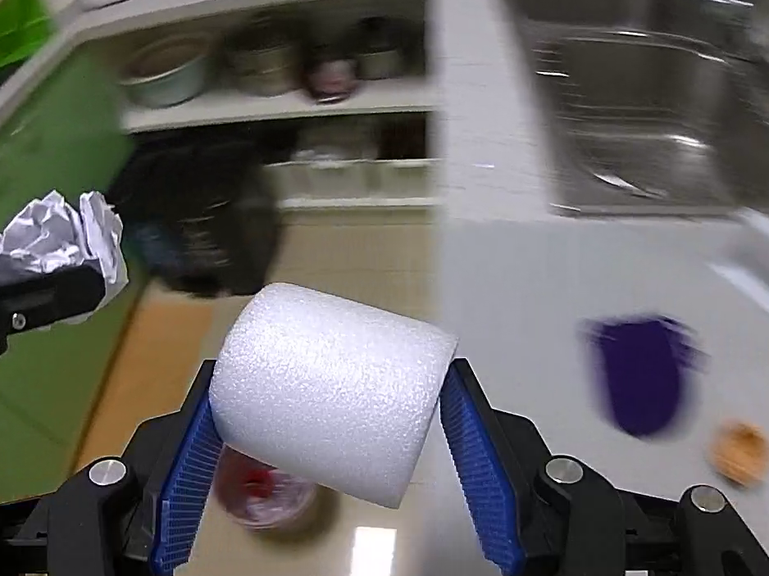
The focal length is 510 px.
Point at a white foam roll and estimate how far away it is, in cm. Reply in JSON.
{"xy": [324, 388], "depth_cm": 9.7}
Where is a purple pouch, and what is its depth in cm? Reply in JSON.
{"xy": [643, 355], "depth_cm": 25.5}
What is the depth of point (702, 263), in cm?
29.7
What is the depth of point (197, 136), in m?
1.367
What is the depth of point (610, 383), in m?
0.253
